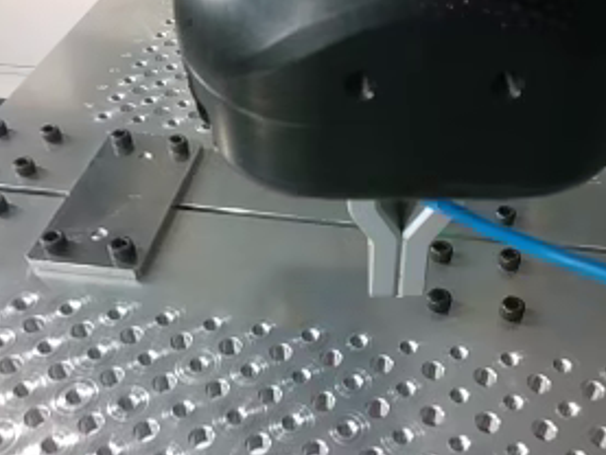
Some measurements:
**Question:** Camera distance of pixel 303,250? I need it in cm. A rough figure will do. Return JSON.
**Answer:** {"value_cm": 30}

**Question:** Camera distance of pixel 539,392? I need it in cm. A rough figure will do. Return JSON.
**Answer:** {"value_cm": 24}

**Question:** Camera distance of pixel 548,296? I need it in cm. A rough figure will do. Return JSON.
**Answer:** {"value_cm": 28}

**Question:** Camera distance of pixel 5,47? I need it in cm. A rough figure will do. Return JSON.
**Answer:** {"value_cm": 173}

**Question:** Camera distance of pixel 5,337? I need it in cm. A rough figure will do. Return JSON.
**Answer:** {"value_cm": 27}

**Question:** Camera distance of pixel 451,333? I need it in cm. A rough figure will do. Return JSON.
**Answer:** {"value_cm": 27}

